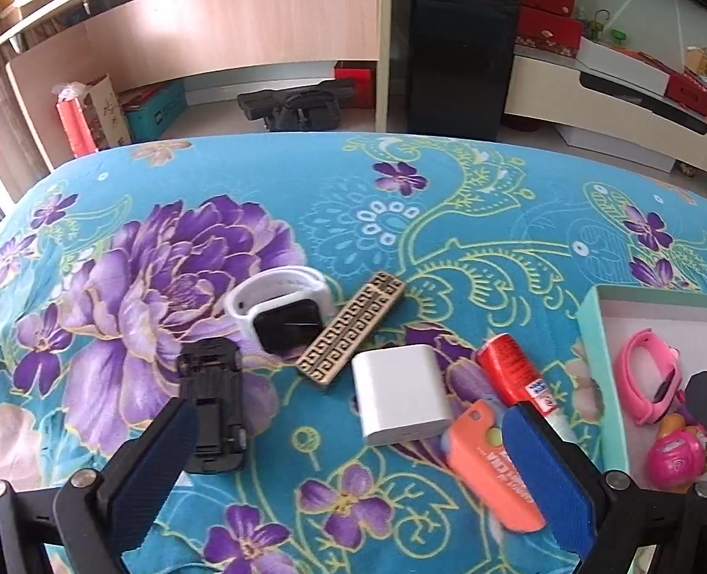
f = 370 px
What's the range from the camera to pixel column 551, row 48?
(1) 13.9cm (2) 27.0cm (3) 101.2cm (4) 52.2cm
(3) 101.2cm
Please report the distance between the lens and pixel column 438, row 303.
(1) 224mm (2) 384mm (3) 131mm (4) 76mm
(1) 224mm
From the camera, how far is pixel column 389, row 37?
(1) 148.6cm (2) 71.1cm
(2) 71.1cm
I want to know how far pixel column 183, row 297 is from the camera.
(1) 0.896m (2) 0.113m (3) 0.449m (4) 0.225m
(4) 0.225m
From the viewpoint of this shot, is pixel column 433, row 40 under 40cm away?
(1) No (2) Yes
(1) No
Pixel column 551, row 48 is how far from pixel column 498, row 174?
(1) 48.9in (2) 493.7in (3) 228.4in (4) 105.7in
(1) 48.9in
